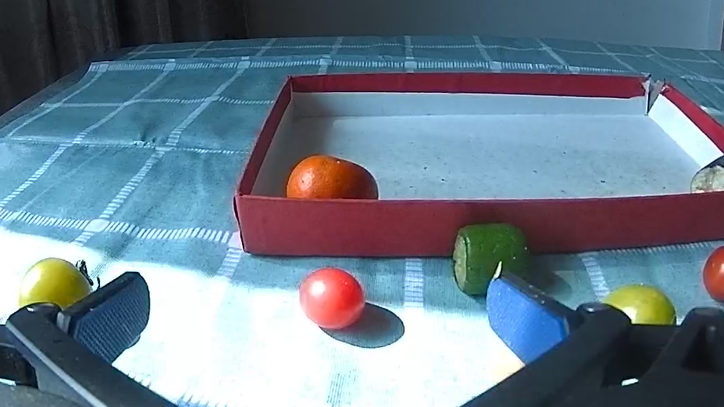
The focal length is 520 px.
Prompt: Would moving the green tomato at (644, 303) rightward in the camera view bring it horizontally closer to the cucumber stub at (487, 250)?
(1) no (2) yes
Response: (1) no

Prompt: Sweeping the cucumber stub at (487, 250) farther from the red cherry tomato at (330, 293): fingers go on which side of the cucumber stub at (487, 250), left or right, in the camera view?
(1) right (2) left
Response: (2) left

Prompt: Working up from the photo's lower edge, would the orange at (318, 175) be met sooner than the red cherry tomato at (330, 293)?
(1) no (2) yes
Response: (1) no

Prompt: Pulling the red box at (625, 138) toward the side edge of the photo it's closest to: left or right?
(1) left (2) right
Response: (2) right

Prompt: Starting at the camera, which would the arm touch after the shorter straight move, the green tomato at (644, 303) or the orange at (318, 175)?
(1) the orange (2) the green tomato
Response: (2) the green tomato

